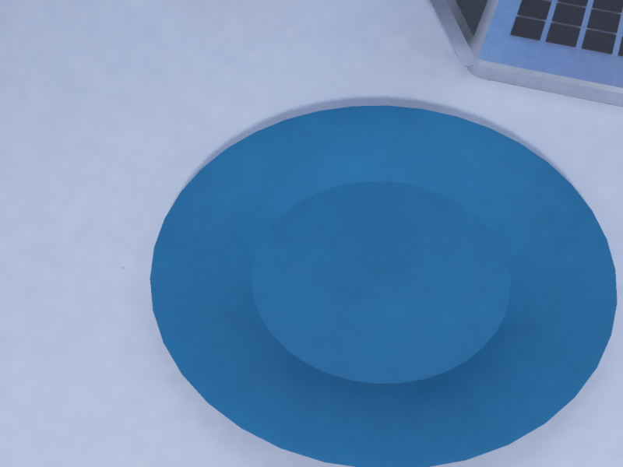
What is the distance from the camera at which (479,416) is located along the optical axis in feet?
1.182

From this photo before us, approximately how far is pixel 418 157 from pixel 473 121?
0.158ft

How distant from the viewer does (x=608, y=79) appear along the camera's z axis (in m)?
0.487

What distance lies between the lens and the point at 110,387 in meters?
0.386

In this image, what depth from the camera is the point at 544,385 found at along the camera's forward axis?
1.206ft

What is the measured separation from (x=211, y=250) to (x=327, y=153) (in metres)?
0.079

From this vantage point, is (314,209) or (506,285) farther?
(314,209)

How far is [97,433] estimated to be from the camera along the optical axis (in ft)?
1.221

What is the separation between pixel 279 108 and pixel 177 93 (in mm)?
56

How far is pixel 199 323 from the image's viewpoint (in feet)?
1.283

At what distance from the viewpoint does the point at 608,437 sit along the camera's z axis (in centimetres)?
36.7

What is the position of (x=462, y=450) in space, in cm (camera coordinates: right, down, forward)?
(5.5, 8.0, 34.9)

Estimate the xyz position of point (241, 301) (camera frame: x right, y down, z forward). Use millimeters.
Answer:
(-30, 29, 405)

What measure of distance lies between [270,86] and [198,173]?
0.086m

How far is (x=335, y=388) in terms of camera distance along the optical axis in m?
0.375

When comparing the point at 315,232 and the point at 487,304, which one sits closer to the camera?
the point at 487,304

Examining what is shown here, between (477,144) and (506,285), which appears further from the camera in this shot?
(477,144)
